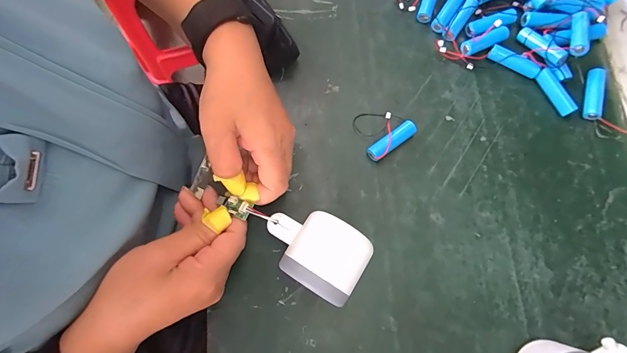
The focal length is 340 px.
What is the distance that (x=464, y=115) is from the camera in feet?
1.103

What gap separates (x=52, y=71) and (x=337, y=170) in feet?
0.729

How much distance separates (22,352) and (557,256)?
0.416 metres

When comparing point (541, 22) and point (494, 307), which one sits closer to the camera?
point (494, 307)

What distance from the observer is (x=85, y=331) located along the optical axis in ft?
0.750

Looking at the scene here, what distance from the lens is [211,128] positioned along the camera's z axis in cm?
25.6

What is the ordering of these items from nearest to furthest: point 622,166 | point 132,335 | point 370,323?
point 132,335 → point 370,323 → point 622,166

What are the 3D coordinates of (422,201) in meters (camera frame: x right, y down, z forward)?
(0.100, 0.023, 0.318)

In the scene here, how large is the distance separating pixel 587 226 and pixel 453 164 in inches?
5.14

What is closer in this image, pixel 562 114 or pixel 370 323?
pixel 370 323

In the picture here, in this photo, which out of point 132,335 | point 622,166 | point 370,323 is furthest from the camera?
point 622,166

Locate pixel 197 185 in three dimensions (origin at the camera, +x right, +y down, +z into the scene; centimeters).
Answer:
(-10.6, 0.8, 31.5)

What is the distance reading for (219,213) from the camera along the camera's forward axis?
0.897 ft

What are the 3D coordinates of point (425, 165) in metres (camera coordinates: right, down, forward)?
(0.106, -0.010, 0.327)

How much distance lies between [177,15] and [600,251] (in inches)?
16.44

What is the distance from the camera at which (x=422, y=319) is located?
29.2 cm

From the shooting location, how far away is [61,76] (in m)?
0.223

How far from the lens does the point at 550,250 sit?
0.308 meters

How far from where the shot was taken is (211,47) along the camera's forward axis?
0.258 m

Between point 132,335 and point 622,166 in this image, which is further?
point 622,166

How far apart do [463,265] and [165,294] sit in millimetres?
244

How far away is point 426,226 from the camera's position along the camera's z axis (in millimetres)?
312

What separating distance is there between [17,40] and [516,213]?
39.3 cm
